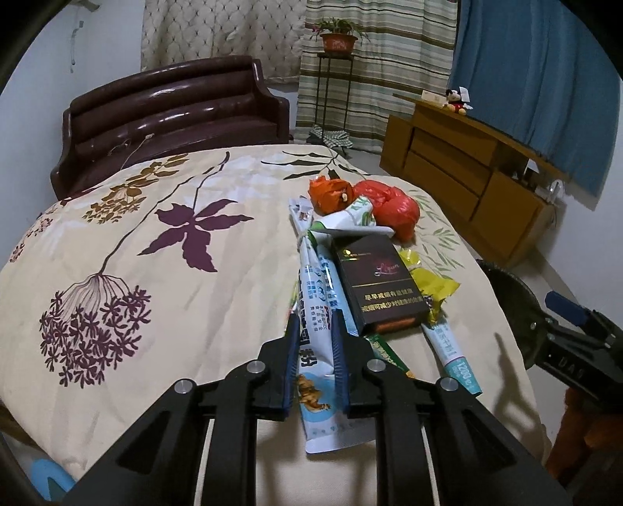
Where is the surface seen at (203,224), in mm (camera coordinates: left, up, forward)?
(125, 42, 243)

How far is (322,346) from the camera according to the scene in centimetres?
10.6

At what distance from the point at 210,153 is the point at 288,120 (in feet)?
4.890

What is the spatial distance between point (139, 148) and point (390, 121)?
190.5 centimetres

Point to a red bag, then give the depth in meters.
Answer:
(389, 206), 0.238 meters

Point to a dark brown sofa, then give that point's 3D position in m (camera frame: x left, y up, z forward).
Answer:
[171, 113], at (1.189, 1.230, 1.433)

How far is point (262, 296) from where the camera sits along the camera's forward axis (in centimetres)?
18.5

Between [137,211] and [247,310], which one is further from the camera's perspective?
[137,211]

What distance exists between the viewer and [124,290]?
16.8 cm

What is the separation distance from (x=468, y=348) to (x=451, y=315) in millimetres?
34

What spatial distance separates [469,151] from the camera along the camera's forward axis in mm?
1025

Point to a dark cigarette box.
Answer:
(376,284)

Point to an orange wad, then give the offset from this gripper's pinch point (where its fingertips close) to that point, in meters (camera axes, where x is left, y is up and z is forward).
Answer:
(331, 193), offset (-0.018, 0.109, 0.123)

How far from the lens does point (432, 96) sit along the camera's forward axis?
1.221 meters

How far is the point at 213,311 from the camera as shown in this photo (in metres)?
0.170

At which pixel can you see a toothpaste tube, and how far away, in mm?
[452,352], 142 mm

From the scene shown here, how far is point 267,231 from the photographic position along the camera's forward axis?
0.796 feet

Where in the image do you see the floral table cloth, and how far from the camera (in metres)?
(164, 280), 0.183 metres

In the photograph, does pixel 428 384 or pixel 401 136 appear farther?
pixel 401 136

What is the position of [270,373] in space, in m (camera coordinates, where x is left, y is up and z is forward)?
(0.016, -0.039, 0.076)

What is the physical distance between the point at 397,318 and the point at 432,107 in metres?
1.526

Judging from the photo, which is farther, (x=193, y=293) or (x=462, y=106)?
(x=462, y=106)

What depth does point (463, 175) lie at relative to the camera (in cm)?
114.5
